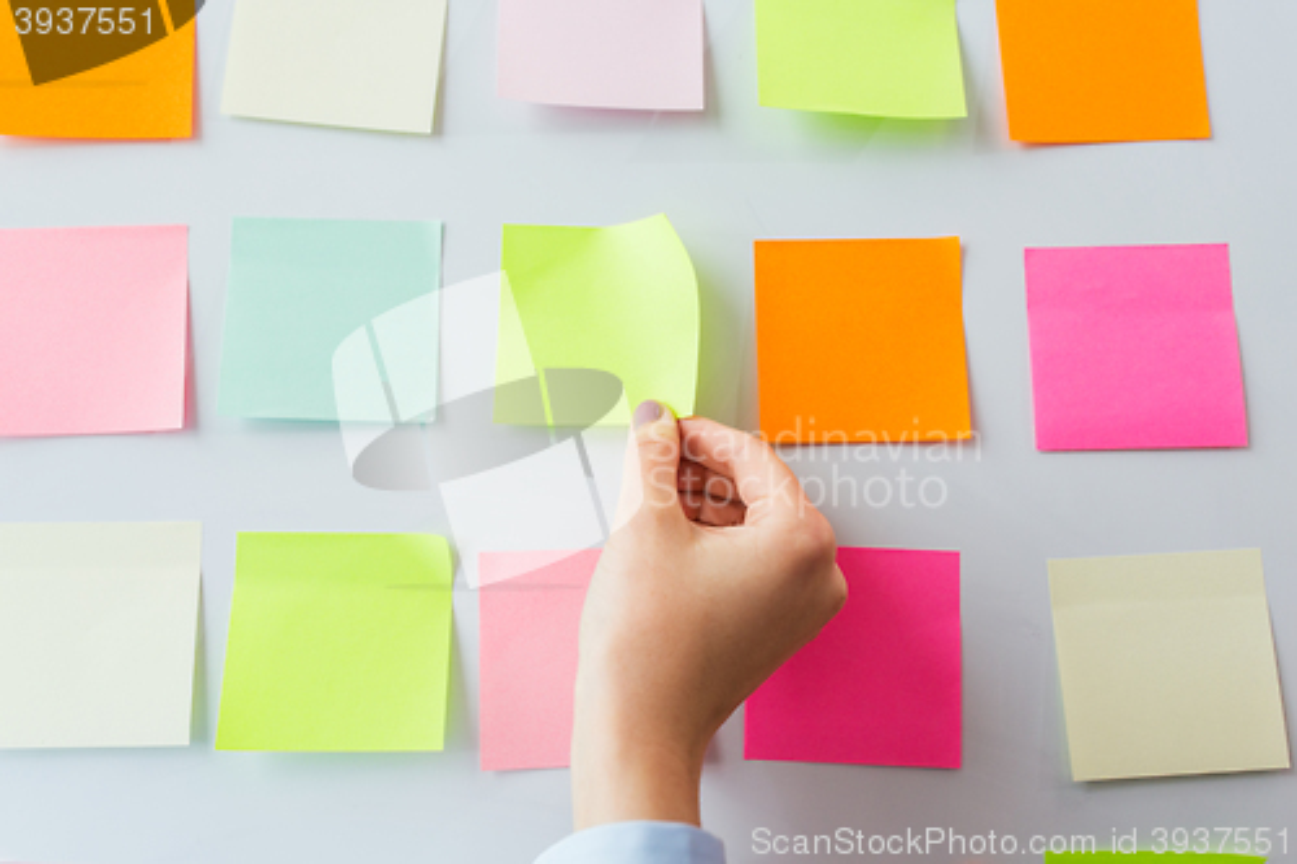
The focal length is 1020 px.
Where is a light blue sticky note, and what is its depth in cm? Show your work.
Position in the image: (328, 312)
Opposite edges: (221, 367), (439, 263)
Size in pixels = √((439 - 221)² + (367 - 263)²) = 242 px
Real size ≈ 8.7 cm
Distance from the camera = focal length × real size / size in pixels = 1020 × 8.7 / 242 = 36.7 cm
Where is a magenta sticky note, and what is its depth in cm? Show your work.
Position in the image: (872, 673)
Opposite edges: (800, 761), (958, 556)
Size in pixels = √((958 - 800)² + (761 - 556)²) = 259 px
Real size ≈ 9.2 cm
Distance from the camera = focal length × real size / size in pixels = 1020 × 9.2 / 259 = 36.2 cm
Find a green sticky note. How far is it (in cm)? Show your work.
Position in the image: (338, 644)
Opposite edges: (216, 735), (450, 564)
Size in pixels = √((450 - 216)² + (735 - 564)²) = 290 px
Real size ≈ 10.2 cm
Distance from the camera = focal length × real size / size in pixels = 1020 × 10.2 / 290 = 35.9 cm
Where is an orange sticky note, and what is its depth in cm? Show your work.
Position in the image: (862, 341)
Opposite edges: (758, 297), (966, 387)
Size in pixels = √((966 - 758)² + (387 - 297)²) = 227 px
Real size ≈ 8.2 cm
Distance from the camera = focal length × real size / size in pixels = 1020 × 8.2 / 227 = 36.8 cm
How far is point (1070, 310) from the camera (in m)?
0.371
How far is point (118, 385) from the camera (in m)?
0.365
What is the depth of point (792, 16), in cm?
37.5
